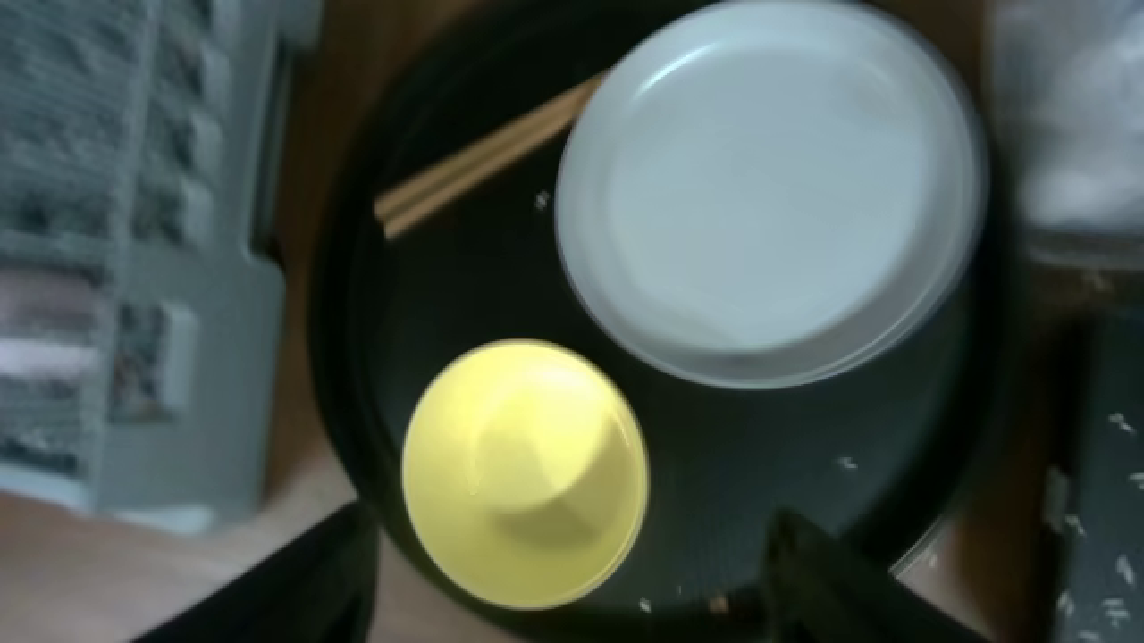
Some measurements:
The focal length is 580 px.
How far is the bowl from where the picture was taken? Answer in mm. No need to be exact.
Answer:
306 millimetres.
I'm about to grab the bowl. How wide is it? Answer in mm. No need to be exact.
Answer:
120 millimetres.
